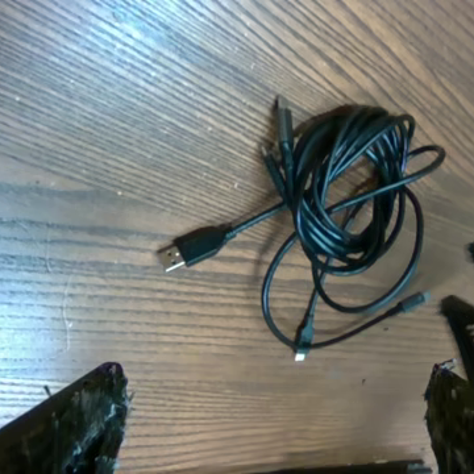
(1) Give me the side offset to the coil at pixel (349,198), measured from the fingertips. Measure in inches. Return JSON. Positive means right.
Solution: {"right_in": 1.8}
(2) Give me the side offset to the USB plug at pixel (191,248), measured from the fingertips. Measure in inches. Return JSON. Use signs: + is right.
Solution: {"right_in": -2.2}
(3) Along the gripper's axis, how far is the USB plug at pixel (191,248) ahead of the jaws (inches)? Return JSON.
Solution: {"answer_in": 6.4}
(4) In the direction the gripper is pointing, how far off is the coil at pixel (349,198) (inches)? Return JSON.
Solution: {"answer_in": 8.3}
